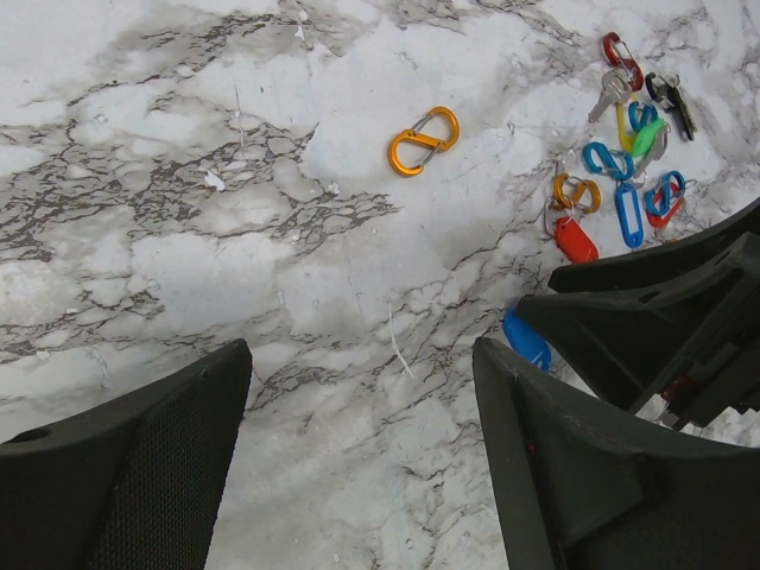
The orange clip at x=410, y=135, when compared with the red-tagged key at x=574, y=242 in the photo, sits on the left.
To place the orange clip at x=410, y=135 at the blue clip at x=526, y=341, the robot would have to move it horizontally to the right in the image.
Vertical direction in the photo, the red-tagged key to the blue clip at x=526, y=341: down.
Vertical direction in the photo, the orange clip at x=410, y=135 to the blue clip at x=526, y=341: down.
